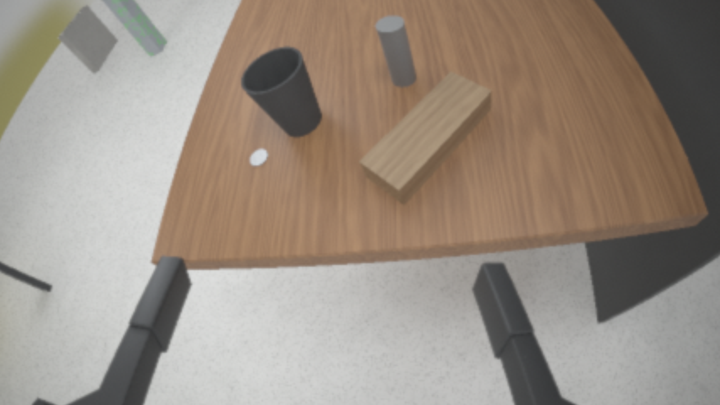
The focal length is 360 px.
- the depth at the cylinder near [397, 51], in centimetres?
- The depth is 34.2 cm.
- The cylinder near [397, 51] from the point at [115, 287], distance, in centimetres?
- Close to 137.2 cm.
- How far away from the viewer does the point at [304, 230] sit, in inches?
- About 13.2 in from the camera.
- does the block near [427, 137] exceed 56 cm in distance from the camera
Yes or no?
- no
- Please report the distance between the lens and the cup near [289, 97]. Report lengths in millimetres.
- 331 mm.
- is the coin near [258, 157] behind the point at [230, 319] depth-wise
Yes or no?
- no
